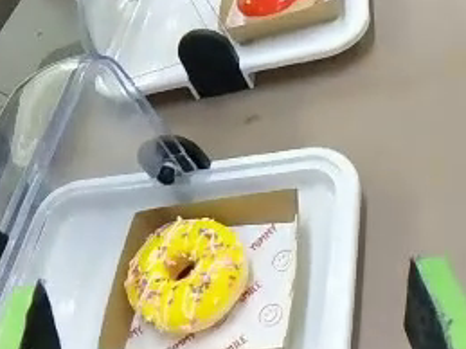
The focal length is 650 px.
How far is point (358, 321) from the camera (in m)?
0.414
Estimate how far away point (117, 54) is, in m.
0.750
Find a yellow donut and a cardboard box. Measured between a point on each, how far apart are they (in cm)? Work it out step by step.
Yellow donut: pixel (188, 274), depth ≈ 48.6 cm
Cardboard box: pixel (256, 328), depth ≈ 43.3 cm
Gap in the image plane ≈ 5.5 cm
Depth gap = 48.6 - 43.3 = 5.3 cm
Total distance = sqrt(gap in the image plane^2 + depth gap^2) = sqrt(5.5^2 + 5.3^2) = 7.6 cm
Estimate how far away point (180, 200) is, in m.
0.533
